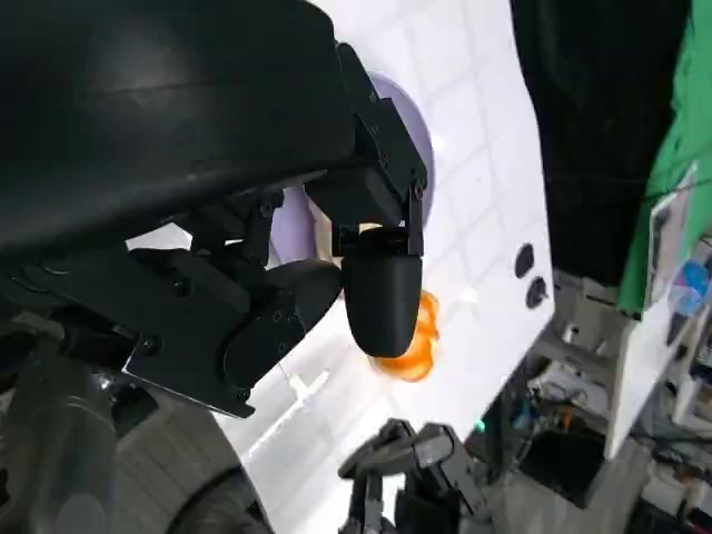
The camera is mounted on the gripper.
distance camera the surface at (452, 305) About 57.3 cm
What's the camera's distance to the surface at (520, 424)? About 136.8 cm
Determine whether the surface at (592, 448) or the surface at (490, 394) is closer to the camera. The surface at (490, 394)
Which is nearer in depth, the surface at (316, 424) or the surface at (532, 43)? The surface at (316, 424)
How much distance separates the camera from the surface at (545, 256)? About 72.6 cm
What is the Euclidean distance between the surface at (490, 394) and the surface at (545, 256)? About 24.7 cm
